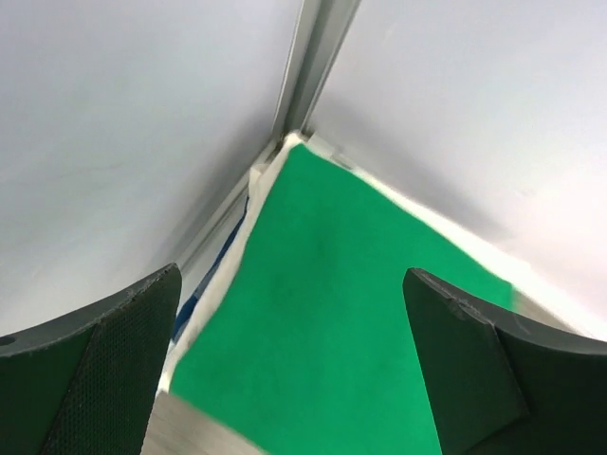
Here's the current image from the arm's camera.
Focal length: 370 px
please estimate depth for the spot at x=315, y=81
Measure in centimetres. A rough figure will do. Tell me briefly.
The depth at the spot at x=315, y=81 is 32cm.
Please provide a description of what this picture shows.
The picture shows a flat green item with white material along its edges, lying in a corner between two pale grey panels, with two black gripper fingers in the foreground.
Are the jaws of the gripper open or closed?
The jaws of the gripper are open.
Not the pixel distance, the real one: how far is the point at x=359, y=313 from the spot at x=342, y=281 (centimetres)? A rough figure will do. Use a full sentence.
The estimated distance from the spot at x=342, y=281 to the point at x=359, y=313 is 3cm.
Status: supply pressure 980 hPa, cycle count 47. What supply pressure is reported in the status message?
980 hPa
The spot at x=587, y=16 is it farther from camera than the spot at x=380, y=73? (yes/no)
no
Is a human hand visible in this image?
No, no human hand is visible.
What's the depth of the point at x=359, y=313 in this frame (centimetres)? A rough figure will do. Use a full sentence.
The distance between the camera and the point at x=359, y=313 comes out to 27cm.
